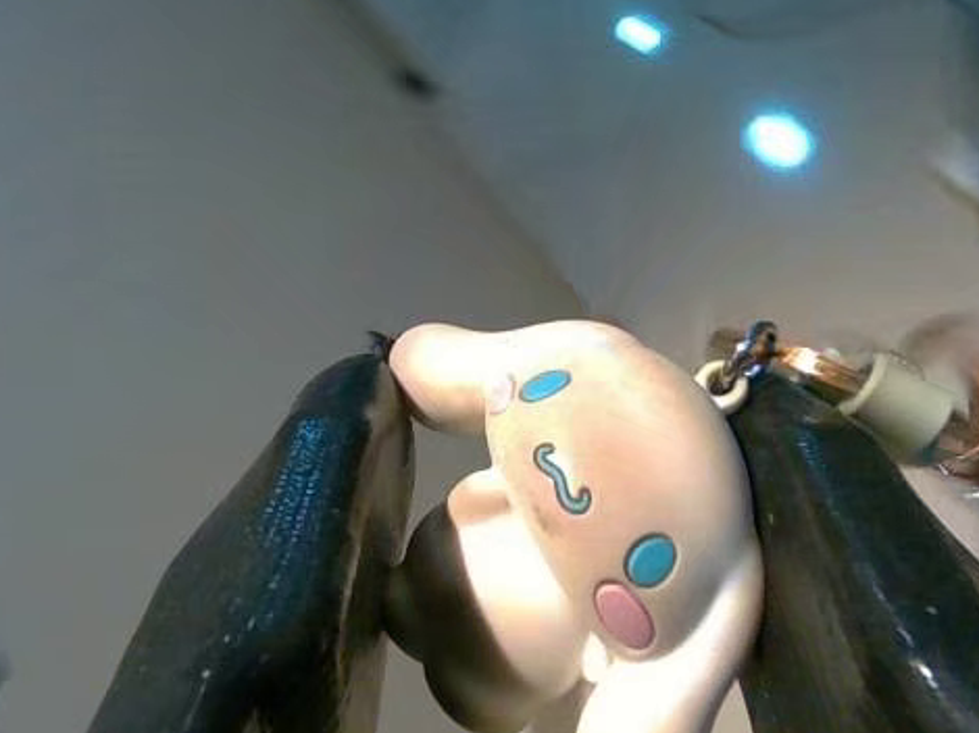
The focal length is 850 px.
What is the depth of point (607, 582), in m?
0.072
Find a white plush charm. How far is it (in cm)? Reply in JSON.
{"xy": [600, 552], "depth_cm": 7.2}
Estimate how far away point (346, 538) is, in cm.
6.7
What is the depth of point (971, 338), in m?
0.900
